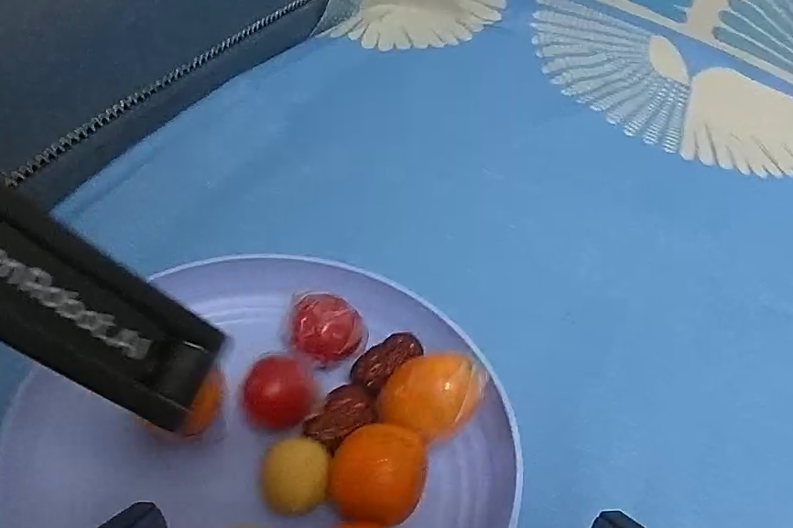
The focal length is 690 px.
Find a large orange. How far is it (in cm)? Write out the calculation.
Position in the image: (376, 473)
Endpoints: (331, 466), (425, 481)
Size in pixels = sqrt((425 - 331)^2 + (481 - 466)^2) = 95 px
Real size: about 3.3 cm
Depth = focal length * real size / size in pixels = 690 * 3.3 / 95 = 24.0 cm
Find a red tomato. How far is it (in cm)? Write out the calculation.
Position in the image: (280, 394)
Endpoints: (251, 419), (304, 366)
Size in pixels = sqrt((304 - 251)^2 + (419 - 366)^2) = 75 px
Real size: about 2.8 cm
Depth = focal length * real size / size in pixels = 690 * 2.8 / 75 = 25.8 cm
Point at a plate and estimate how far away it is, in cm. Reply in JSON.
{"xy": [71, 457], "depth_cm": 24.9}
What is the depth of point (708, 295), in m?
0.334
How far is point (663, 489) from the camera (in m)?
0.260
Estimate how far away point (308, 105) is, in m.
0.432
